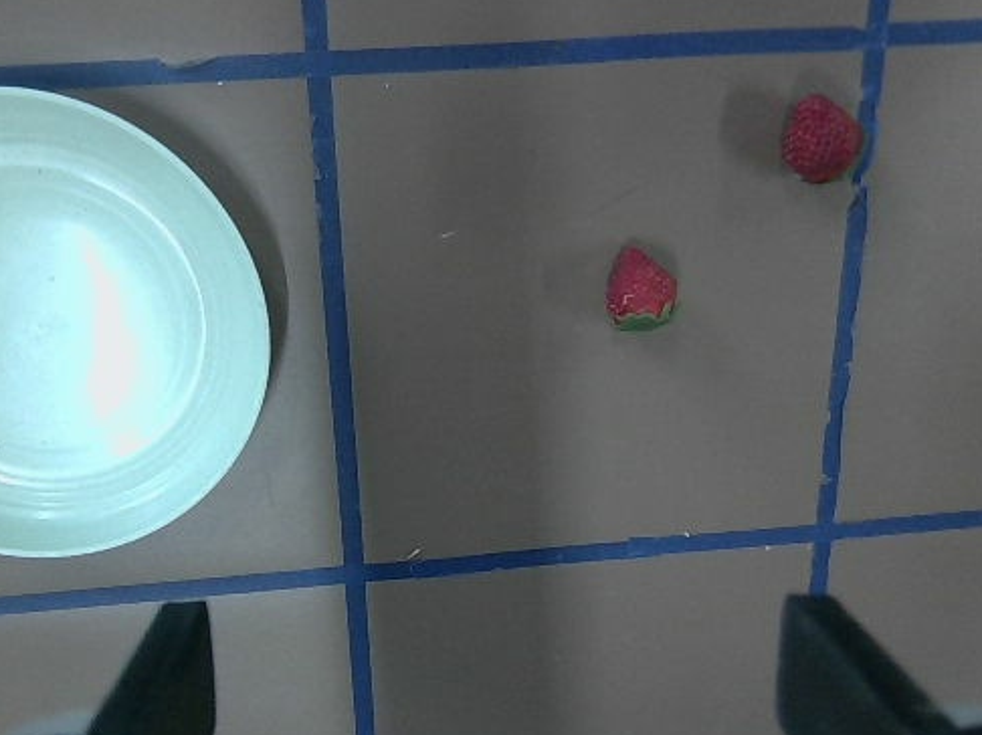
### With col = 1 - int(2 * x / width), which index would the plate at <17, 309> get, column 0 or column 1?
column 1

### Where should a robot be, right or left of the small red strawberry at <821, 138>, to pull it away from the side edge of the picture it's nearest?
left

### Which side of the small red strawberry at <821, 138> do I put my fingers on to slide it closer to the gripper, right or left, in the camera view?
right

